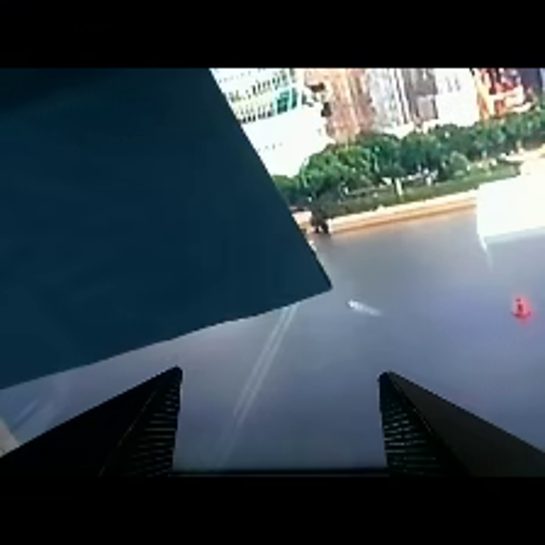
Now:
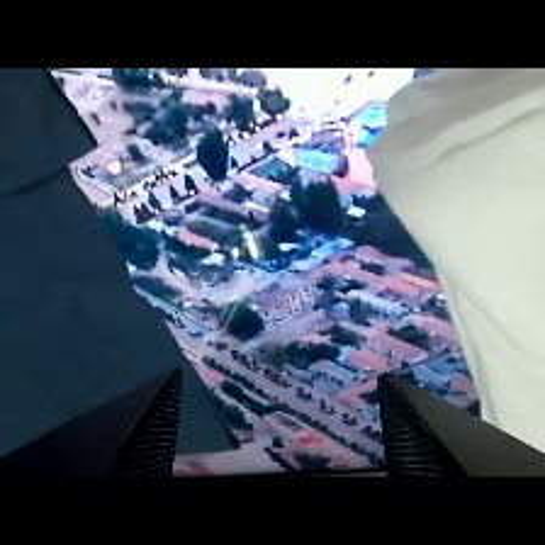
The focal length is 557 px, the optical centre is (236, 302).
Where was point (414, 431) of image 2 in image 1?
on the gripper
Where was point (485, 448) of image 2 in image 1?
on the gripper
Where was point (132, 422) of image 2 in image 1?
on the gripper
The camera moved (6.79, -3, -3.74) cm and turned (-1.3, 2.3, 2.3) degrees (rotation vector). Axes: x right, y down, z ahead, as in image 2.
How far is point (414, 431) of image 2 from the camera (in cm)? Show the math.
In image 1: it moves with the camera, so can't triangulate
Depth by eye ≈ 13.7 cm
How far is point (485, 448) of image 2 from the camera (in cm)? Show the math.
In image 1: it moves with the camera, so can't triangulate
Depth by eye ≈ 11.0 cm
